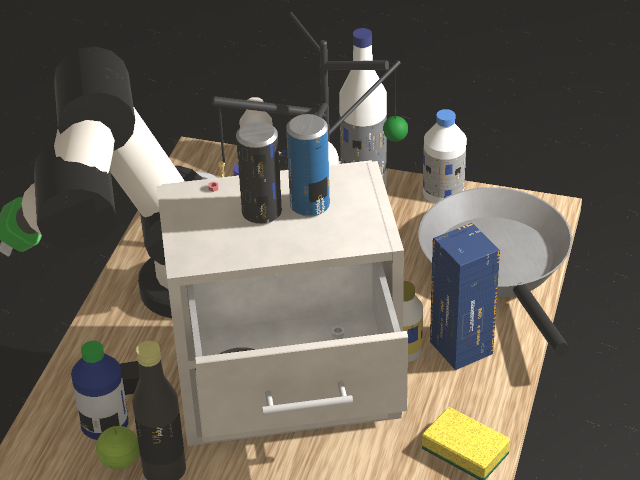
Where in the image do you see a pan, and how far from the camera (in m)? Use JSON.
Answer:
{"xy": [519, 240], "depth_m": 2.460}

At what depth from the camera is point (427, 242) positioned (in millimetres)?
2429

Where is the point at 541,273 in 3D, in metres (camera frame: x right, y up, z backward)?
(0.346, -0.052, -2.398)

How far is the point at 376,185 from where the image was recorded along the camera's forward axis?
2.08m

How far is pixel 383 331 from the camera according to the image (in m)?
2.02

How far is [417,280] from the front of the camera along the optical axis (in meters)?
2.40

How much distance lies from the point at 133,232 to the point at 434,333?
1.803 ft

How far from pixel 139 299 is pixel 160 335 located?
0.295 feet

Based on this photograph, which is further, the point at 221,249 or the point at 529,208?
the point at 529,208

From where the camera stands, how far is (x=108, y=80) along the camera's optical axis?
209.7 cm

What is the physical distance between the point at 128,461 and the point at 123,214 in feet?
5.24

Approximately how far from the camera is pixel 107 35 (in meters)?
4.23

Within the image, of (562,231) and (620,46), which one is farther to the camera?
(620,46)

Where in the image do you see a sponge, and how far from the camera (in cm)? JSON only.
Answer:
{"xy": [465, 443], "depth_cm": 210.1}

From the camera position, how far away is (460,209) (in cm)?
249.4

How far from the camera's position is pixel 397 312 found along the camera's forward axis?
204.4cm

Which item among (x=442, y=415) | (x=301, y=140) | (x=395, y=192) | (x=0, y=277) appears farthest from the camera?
(x=0, y=277)

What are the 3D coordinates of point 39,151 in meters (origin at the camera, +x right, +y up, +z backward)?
(-0.699, 0.221, -3.833)

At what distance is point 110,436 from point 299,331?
29.6 centimetres
